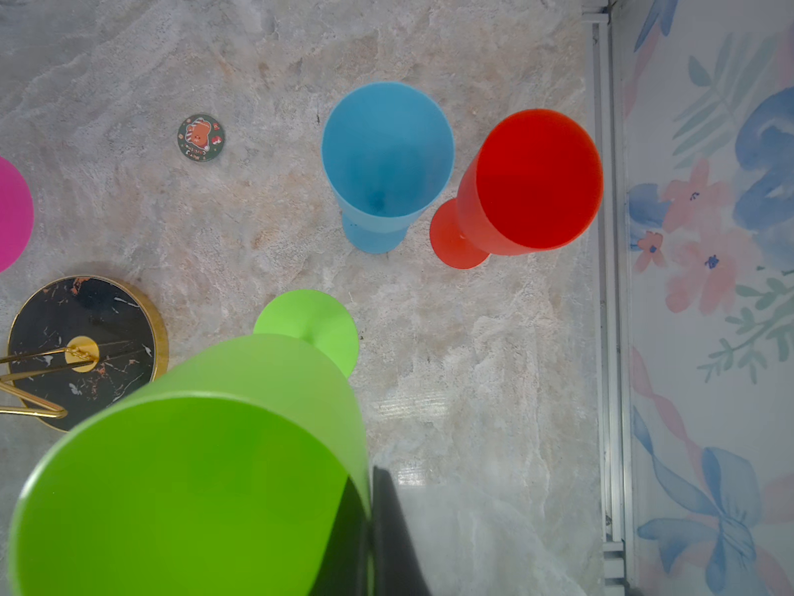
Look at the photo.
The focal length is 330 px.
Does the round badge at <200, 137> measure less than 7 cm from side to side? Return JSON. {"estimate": true}
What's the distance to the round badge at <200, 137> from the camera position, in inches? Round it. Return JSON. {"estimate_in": 14}
